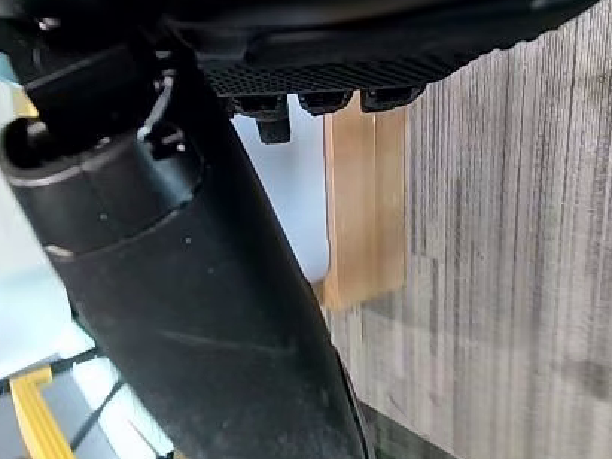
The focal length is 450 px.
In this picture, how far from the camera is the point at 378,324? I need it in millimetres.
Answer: Roughly 933 mm from the viewpoint.
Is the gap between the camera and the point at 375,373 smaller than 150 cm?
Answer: yes
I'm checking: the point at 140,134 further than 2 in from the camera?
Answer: yes
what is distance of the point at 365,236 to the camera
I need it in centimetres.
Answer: I'd say 81.8 cm.
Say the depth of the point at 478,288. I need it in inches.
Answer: The point at 478,288 sits about 29.7 in away.
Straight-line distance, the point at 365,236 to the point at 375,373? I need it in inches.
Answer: Close to 13.0 in.
